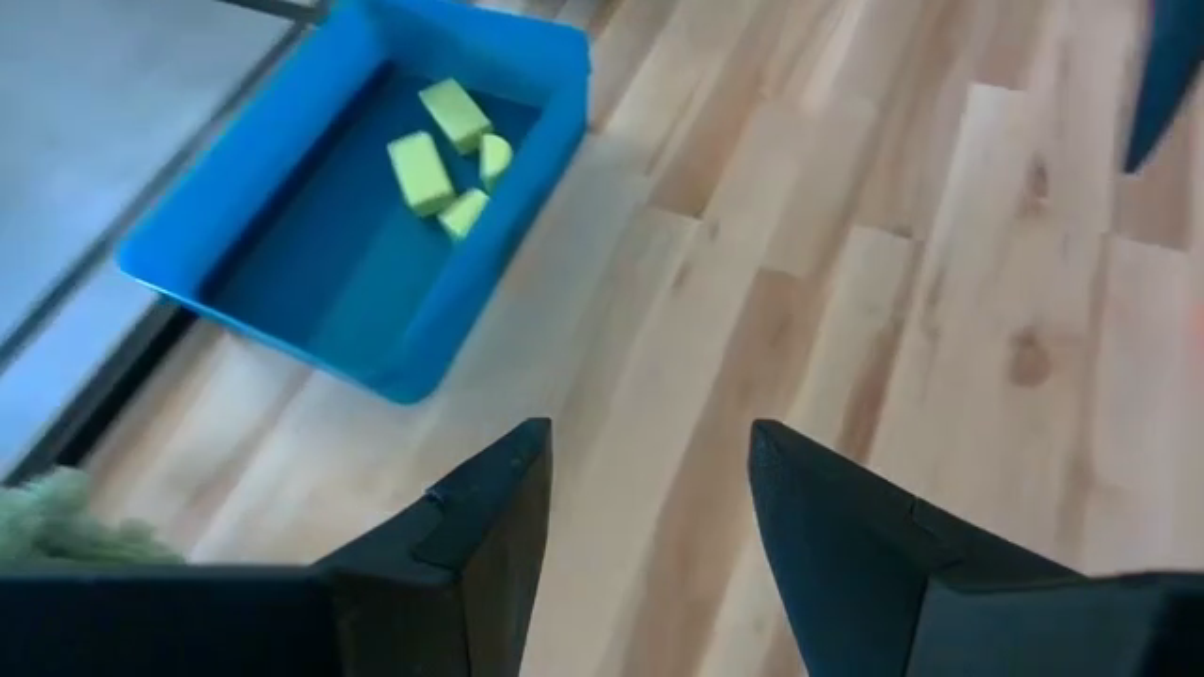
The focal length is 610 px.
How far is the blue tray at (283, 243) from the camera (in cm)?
39.9
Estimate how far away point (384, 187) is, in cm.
42.4
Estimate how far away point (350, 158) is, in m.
0.438
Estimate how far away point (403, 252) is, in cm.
39.7
